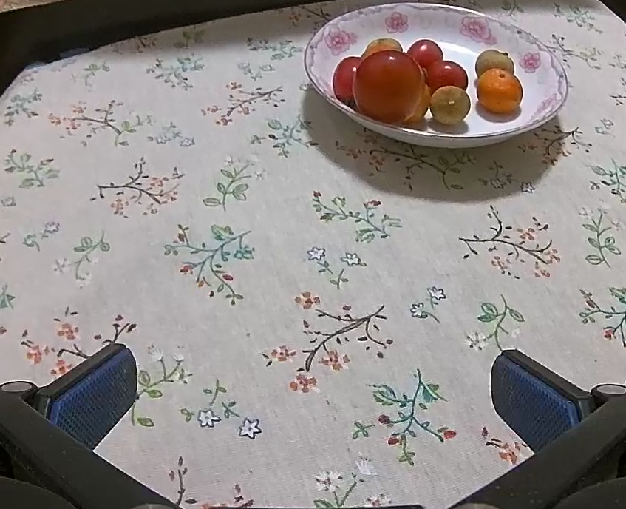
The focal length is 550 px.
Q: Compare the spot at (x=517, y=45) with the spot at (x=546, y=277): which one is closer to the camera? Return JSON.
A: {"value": "spot at (x=546, y=277)"}
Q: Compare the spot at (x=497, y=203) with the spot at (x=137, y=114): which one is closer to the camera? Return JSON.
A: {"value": "spot at (x=497, y=203)"}
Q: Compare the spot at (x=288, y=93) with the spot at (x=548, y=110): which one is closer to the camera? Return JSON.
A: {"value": "spot at (x=548, y=110)"}
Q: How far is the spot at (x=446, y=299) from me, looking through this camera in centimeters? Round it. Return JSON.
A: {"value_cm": 27}
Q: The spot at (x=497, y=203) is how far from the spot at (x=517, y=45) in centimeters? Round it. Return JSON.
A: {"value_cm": 16}
